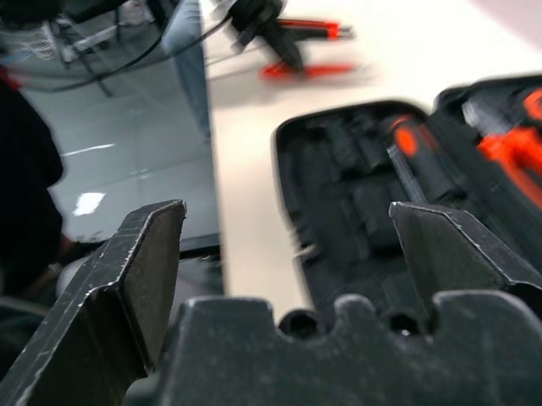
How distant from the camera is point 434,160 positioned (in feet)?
0.839

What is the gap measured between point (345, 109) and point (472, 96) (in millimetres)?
114

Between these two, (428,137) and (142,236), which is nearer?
(142,236)

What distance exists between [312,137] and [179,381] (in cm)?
27.6

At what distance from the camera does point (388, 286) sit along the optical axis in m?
0.205

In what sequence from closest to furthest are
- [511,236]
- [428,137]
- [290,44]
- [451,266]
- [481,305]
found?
[481,305] < [451,266] < [511,236] < [428,137] < [290,44]

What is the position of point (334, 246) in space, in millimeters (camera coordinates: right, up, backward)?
(44, -30, -225)

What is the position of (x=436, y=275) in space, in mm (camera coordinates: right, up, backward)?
(40, -17, -79)

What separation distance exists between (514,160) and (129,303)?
0.288 m

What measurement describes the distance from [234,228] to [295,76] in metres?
0.213

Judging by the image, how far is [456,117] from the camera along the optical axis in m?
0.291

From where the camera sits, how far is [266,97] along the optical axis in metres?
0.364

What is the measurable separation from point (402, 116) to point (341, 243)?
14.2 centimetres

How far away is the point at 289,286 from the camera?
8.83 inches

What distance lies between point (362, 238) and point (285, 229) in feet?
0.184

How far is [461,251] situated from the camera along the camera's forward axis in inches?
2.71

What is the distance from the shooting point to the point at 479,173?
0.240 metres

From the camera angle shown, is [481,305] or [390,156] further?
[390,156]

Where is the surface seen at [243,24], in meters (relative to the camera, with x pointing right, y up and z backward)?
(-0.026, 0.188, -0.353)

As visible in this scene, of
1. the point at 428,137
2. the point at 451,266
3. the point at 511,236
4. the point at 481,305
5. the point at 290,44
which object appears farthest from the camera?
the point at 290,44

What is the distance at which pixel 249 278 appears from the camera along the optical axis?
0.759ft

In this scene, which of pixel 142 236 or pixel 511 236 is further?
pixel 511 236

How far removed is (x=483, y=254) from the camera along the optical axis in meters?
0.064
